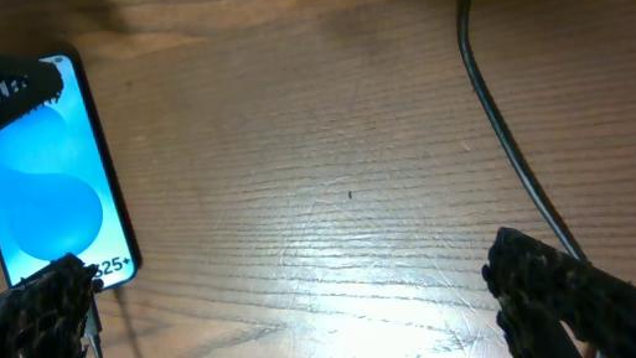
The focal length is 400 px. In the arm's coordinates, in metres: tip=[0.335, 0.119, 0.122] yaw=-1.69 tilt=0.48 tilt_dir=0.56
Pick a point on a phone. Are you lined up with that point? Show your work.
Phone: pixel (41, 165)
Spot straight below the gripper: (350, 183)
Error right in the picture ≈ -0.193 m
Error up in the picture ≈ 0.004 m
Picture right, in the arm's axes = (cos(yaw), sin(yaw)) = (cos(-1.69), sin(-1.69)) = (-0.119, -0.993)
Picture up, in the arm's axes = (-sin(yaw), cos(yaw)) = (0.993, -0.119)
Move = error right * picture right + error up * picture up = -0.193 * (-0.119, -0.993) + 0.004 * (0.993, -0.119) = (0.027, 0.191) m
Target = tip + move = (0.335, 0.119) + (0.027, 0.191) = (0.362, 0.310) m
Distance to move = sqrt(0.027^2 + 0.191^2) = 0.193 m
Lined up (within 0.02 m)? 0.193 >= 0.02, so no
